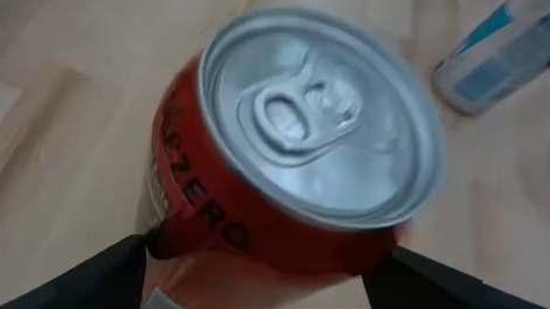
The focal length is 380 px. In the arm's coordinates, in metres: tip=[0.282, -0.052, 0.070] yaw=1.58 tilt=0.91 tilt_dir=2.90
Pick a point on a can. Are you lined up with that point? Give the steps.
Can: at (296, 160)
Spot straight below the gripper: (262, 257)
Error right in the image ≈ -0.009 m, after correcting for the viewing angle (in raw pixels, the point is right of the landing spot)
Error up in the image ≈ 0.005 m
Image right, in the arm's axes = (cos(yaw), sin(yaw)) = (cos(1.58), sin(1.58)) = (-0.009, 1.000)
Image up, in the arm's axes = (-sin(yaw), cos(yaw)) = (-1.000, -0.009)
Move = error right * image right + error up * image up = -0.009 * (-0.009, 1.000) + 0.005 * (-1.000, -0.009) = (-0.005, -0.009) m
New position = tip + move = (0.282, -0.052) + (-0.005, -0.009) = (0.277, -0.061) m
Distance to move = sqrt((-0.005)^2 + (-0.009)^2) = 0.010 m
Lined up (within 0.02 m)? 0.010 < 0.02, so yes
